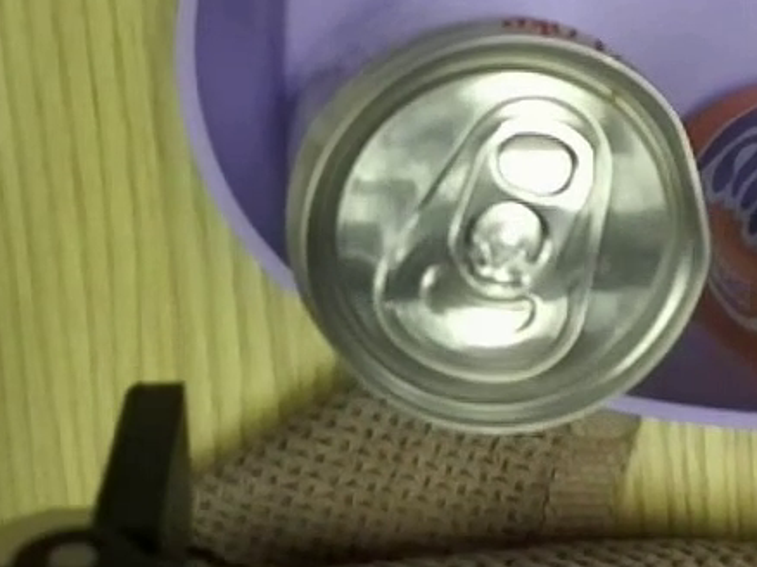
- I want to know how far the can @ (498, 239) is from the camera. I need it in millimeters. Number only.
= 174
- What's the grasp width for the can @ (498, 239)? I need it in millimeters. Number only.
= 56
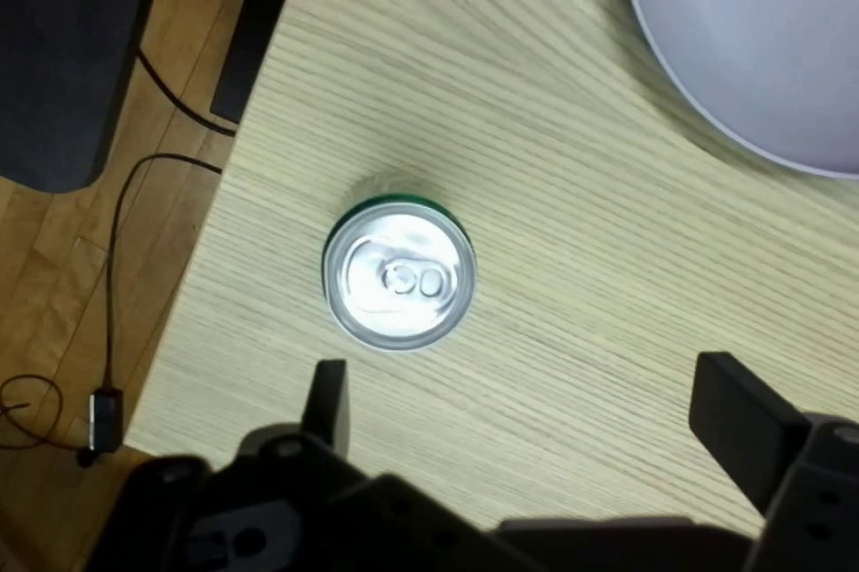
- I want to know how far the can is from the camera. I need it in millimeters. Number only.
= 223
